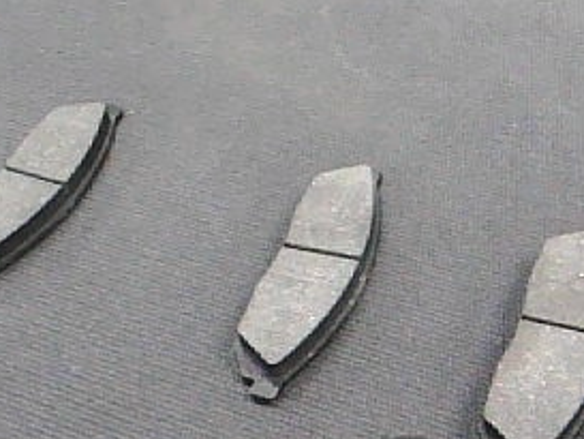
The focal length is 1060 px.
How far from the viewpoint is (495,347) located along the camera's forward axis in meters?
0.378

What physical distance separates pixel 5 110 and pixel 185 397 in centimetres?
19.1

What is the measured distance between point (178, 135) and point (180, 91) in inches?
1.18

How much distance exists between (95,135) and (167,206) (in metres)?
0.048

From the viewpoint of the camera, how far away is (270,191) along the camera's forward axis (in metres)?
0.447

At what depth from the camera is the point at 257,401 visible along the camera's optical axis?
0.378m

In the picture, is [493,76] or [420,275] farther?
[493,76]

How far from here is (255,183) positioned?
451 millimetres

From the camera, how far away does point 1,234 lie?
434 millimetres

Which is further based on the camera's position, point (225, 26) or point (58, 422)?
point (225, 26)

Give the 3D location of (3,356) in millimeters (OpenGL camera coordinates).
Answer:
(-107, -51, -407)

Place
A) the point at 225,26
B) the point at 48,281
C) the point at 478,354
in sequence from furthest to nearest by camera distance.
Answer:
the point at 225,26
the point at 48,281
the point at 478,354

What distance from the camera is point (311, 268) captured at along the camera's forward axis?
39.9cm

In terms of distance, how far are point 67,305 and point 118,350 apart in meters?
0.033

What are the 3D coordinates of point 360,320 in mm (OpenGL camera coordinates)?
(26, -38, -395)

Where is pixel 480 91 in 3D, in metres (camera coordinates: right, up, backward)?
(0.084, 0.057, -0.472)

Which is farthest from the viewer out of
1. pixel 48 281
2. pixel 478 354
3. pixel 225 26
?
pixel 225 26

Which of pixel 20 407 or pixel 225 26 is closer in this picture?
pixel 20 407

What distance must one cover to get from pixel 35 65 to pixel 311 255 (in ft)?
0.645

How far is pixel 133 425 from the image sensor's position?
378 mm

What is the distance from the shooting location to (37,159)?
1.513 ft

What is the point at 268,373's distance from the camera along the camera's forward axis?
37.9cm

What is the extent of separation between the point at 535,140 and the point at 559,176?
24 millimetres
